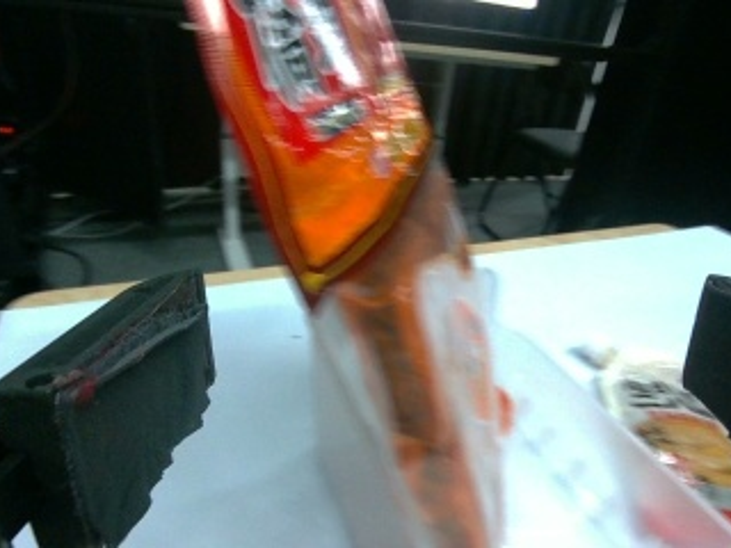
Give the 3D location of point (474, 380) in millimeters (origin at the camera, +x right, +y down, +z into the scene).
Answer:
(44, 43, 196)

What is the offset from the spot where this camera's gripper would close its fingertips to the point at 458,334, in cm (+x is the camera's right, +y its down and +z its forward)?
(1.6, 1.6, 7.2)

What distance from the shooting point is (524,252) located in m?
0.522

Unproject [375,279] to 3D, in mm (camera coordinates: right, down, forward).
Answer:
(3, 1, 123)

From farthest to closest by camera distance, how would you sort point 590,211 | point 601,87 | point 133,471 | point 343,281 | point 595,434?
point 590,211 > point 601,87 > point 595,434 > point 343,281 > point 133,471

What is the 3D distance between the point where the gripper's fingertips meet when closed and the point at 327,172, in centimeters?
4.0

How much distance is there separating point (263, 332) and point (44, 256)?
1.534 metres

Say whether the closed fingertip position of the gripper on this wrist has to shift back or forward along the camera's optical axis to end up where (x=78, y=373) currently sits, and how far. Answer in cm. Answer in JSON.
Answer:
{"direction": "back", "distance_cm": 5.5}

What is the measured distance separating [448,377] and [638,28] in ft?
5.048

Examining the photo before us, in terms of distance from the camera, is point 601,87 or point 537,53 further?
point 601,87

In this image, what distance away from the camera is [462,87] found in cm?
224.8

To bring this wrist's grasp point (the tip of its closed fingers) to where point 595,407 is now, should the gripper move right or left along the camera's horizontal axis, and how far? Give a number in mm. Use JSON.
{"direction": "right", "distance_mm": 104}

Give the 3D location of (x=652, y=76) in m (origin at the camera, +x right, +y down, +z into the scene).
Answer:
(0.809, -0.558, 1.334)

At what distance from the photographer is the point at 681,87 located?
4.229ft

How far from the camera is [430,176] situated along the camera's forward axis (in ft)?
0.627

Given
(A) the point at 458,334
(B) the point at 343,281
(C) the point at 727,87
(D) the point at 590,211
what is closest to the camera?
(B) the point at 343,281

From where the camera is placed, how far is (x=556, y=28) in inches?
87.63

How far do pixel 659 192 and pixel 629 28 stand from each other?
46.7 centimetres

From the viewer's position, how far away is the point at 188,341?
0.261 feet

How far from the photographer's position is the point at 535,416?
0.291 meters

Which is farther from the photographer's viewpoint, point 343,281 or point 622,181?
point 622,181

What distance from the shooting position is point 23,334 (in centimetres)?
34.3

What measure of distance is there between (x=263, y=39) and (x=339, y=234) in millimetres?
45

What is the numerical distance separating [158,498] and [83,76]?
5.198 feet

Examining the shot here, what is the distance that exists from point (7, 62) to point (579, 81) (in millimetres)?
1848

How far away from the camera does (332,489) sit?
25.9cm

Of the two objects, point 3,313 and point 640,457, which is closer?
point 640,457
